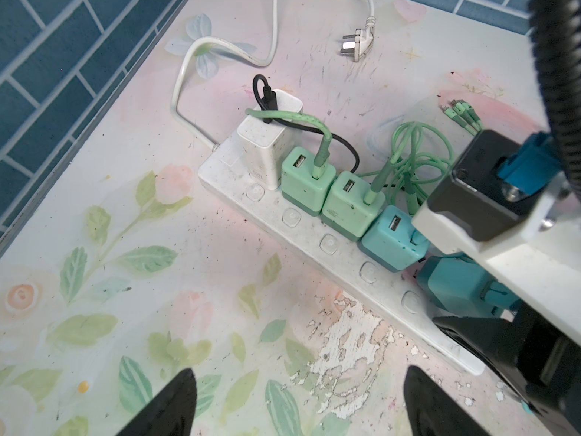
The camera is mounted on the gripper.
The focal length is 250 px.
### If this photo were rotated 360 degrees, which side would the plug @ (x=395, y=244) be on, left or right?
right

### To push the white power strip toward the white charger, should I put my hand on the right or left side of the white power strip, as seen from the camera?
right

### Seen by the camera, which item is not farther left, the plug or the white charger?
the plug

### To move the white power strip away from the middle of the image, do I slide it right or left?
right

